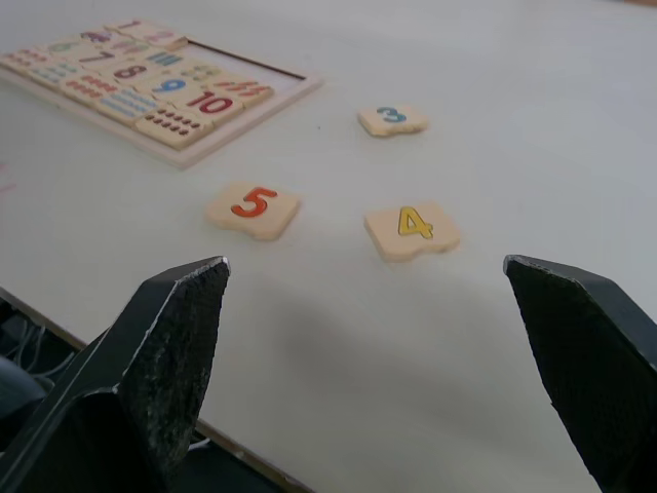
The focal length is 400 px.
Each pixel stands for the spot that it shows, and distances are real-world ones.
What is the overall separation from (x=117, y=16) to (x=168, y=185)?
0.263 m

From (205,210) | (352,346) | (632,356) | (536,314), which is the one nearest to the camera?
(632,356)

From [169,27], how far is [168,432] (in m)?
0.366

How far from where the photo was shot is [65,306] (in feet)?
0.473

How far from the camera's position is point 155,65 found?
0.278 meters

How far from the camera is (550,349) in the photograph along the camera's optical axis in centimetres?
8.2

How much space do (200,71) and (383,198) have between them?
16.9cm

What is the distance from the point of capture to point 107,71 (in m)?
0.268

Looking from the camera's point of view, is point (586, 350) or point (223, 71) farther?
point (223, 71)

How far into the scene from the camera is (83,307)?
144 mm

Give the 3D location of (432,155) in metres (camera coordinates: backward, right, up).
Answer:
(-0.222, 0.058, 0.049)

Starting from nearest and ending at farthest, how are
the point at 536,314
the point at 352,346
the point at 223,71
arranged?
1. the point at 536,314
2. the point at 352,346
3. the point at 223,71

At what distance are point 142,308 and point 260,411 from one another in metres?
0.068

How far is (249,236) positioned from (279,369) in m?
0.064

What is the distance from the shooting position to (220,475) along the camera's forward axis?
11.6 centimetres

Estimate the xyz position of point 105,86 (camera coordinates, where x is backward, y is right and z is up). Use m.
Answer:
(-0.253, -0.141, 0.100)

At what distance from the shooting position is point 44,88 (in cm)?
25.4

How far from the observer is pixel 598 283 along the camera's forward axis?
74mm

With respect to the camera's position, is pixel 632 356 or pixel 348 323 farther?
pixel 348 323

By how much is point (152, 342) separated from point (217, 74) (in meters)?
0.252

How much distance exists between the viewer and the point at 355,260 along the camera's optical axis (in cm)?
16.5

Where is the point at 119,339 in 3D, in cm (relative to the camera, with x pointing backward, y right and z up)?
(-6.1, -3.2, -1.5)

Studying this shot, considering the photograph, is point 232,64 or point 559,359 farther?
point 232,64
